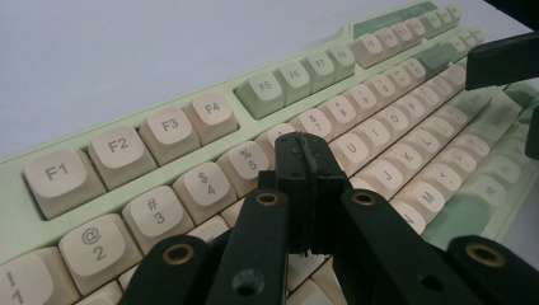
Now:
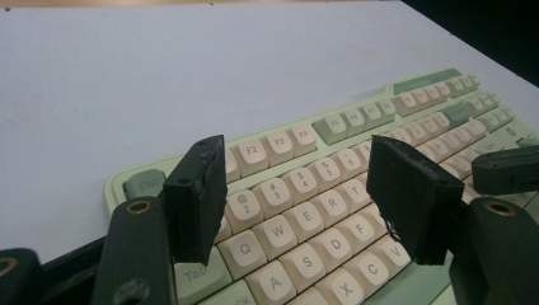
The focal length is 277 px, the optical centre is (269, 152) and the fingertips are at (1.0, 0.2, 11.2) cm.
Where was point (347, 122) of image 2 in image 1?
[284, 83]
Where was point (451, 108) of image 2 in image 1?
[428, 52]
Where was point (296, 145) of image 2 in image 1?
[201, 127]
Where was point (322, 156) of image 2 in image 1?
[244, 140]
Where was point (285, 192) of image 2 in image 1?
[174, 209]
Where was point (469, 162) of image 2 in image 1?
[451, 123]
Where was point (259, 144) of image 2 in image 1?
[134, 133]
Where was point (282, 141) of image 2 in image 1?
[176, 124]
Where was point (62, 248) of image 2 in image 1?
out of view
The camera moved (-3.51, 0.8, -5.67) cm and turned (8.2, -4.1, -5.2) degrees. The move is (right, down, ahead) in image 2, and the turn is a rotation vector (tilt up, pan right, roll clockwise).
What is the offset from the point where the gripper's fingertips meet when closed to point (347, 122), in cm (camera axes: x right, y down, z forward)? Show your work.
Match in image 1: (284, 83)
Lens distortion: small
With the camera's turn undone = (284, 83) rotated by (-8.2, 4.1, 5.2) degrees = (308, 126)
Disparity in x = 308 − 347 = -39 px
Pixels from centre = 308 − 269 = 39 px
Depth = (focal length × move right − pixels from centre × move ahead) ÷ disparity = (277 × (-3.51) − 39 × (-5.67)) ÷ (-39) = (-972.27 − (-221.13)) ÷ (-39) = -751.14 ÷ (-39) = 19.3 cm
Right of the camera = (x − centre x) × depth ÷ focal length = (347 − 269) × 19.3 ÷ 277 = 5.4 cm
Down from the camera = (y − centre y) × depth ÷ focal length = (122 − 152) × 19.3 ÷ 277 = -2.1 cm
Offset = (right, down, depth) − fingertips = (5.4, -2.1, 19.3) − (1.0, 0.2, 11.2) = (4.4, -2.3, 8.1) cm
Would closing now pinch that exact spot? no
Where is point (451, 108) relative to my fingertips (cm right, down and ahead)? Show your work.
Match in image 1: (428, 52)
Lens distortion: small
With the camera's turn undone = (428, 52) rotated by (-8.2, 4.1, 5.2) degrees = (456, 107)
Disparity in x = 456 − 451 = 5 px, too small to triangulate
Depth by eye ≈ 24.2 cm
Right of the camera ≈ 16.1 cm
Down from the camera ≈ -3.9 cm
Offset = (right, down, depth) − fingertips = (16.1, -3.9, 24.2) − (1.0, 0.2, 11.2) = (15.1, -4.1, 13.0) cm
Would closing now pinch that exact spot? no
